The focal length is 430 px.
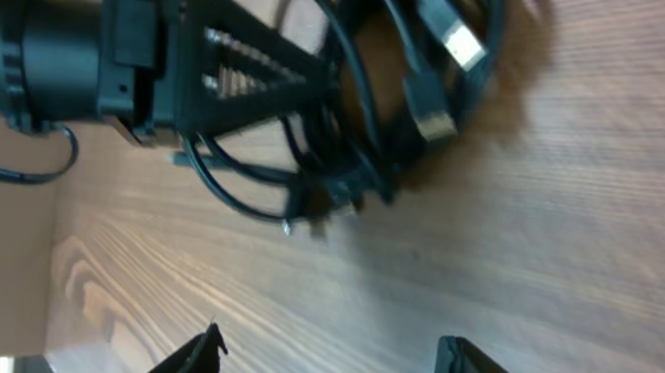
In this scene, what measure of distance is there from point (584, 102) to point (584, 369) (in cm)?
9.9

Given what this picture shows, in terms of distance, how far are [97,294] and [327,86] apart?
0.49 meters

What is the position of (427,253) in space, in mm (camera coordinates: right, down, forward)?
(46, 32, 206)

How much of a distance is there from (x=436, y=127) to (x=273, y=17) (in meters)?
0.18

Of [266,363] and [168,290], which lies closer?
[266,363]

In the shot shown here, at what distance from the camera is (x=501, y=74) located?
18.5cm

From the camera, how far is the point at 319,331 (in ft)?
0.83

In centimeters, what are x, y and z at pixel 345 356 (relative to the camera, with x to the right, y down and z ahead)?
(0.7, 9.6, 23.9)

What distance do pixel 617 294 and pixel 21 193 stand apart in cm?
83.0

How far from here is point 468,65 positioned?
0.18m

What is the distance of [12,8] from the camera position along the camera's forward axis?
17.2cm

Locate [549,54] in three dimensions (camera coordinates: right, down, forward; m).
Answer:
(0.086, -0.053, 0.172)

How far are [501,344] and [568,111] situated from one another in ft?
0.32

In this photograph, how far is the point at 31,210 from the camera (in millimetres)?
717

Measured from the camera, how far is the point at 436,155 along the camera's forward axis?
206 mm

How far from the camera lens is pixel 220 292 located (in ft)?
1.10

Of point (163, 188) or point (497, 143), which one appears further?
point (163, 188)

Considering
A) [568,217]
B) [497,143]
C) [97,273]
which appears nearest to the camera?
[568,217]

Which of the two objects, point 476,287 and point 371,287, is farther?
point 371,287

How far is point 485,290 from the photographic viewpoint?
184 mm

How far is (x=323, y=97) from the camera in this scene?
22.1cm

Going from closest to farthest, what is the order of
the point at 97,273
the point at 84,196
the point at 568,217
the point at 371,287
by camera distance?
1. the point at 568,217
2. the point at 371,287
3. the point at 97,273
4. the point at 84,196

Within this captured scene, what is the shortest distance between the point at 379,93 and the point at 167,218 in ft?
0.89
